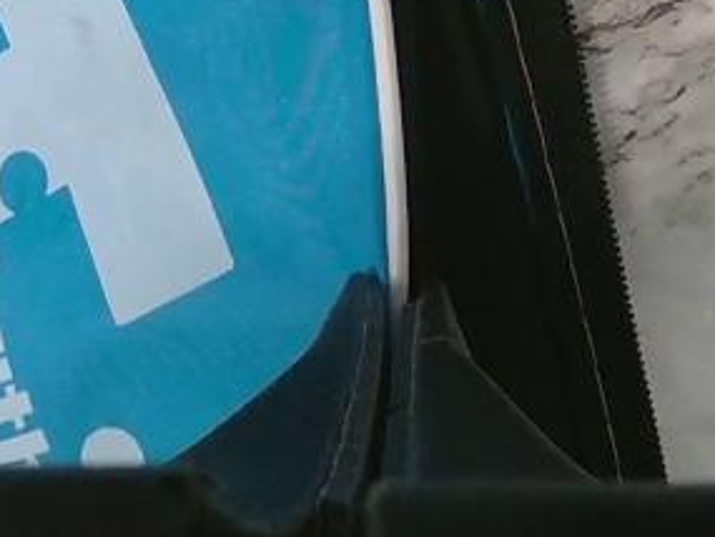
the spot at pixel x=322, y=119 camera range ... 6.4 inches
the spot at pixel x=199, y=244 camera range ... 7.0 inches
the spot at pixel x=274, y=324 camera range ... 6.8 inches
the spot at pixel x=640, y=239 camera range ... 6.7 inches
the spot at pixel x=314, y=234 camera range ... 6.6 inches
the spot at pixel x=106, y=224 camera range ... 7.3 inches
